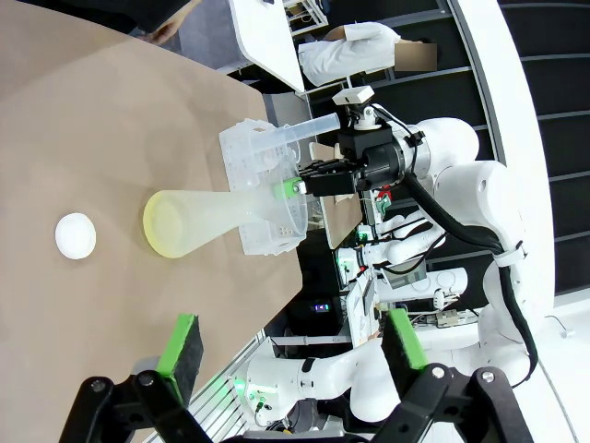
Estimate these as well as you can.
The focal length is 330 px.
[request] So how far away from us is point <247, 14> in this picture (feet)? Answer in JSON.
[reply] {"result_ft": 3.1}
[request] Give the depth of point <548, 44> relative to the camera. Answer in feet. Answer in JSON.
[reply] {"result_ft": 10.4}
[request] the depth at point <59, 175> (feet)? Answer in JSON.
[reply] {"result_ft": 1.1}
[request] How far back from the lens is point <321, 157> (feet)? Answer in JSON.
[reply] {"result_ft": 6.2}
[request] How far into the scene is point <371, 46>, counting from the camera (feet)? Answer in JSON.
[reply] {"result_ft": 6.7}
[request] What distance separates point <531, 122> from the camera (feet)? Answer in JSON.
[reply] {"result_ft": 11.7}
